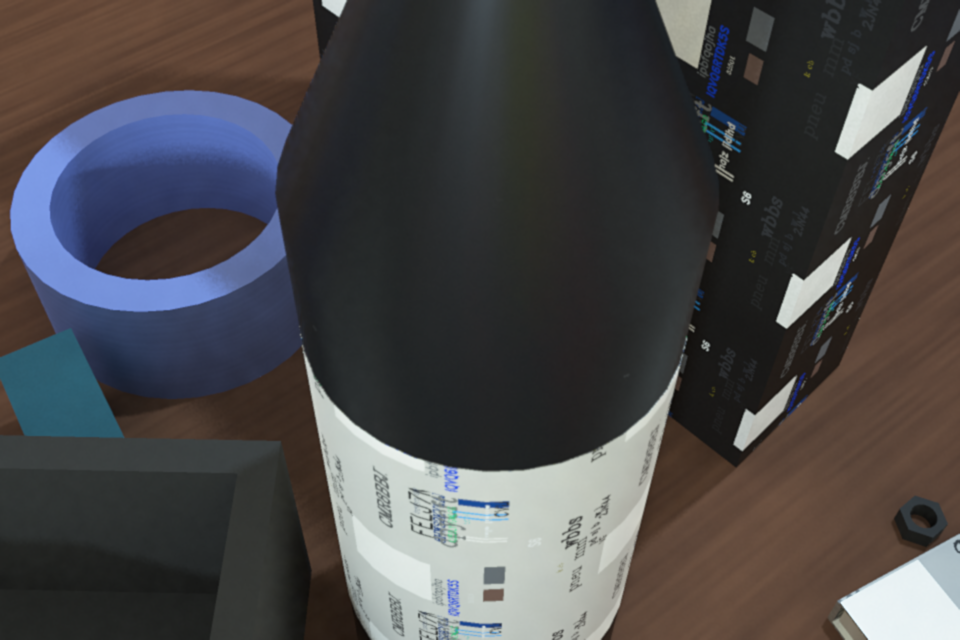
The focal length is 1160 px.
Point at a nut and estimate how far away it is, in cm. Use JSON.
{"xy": [927, 513], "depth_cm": 36.6}
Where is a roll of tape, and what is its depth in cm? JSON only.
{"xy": [140, 185], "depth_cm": 42.9}
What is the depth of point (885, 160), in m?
0.292
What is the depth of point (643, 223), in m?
0.175
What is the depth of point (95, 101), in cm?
48.4
